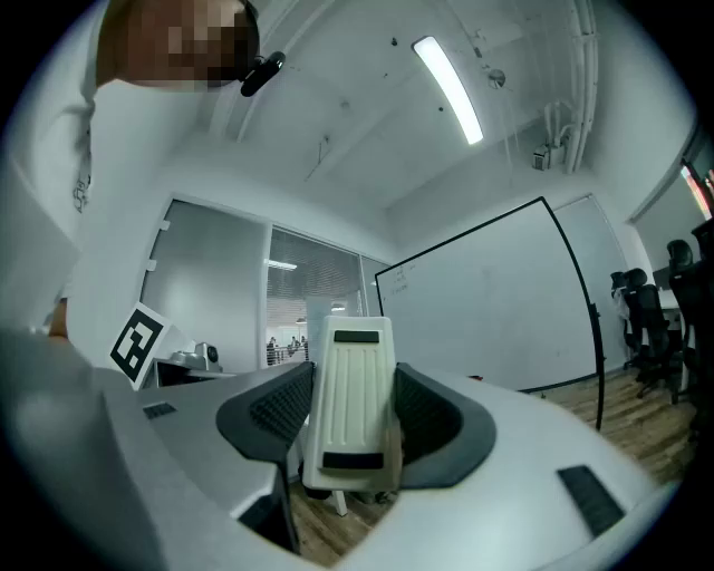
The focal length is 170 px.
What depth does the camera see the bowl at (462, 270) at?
I can't see the bowl here.

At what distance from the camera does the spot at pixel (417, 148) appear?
Close to 6.8 ft.

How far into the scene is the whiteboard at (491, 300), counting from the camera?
Somewhere near 2.4 ft.

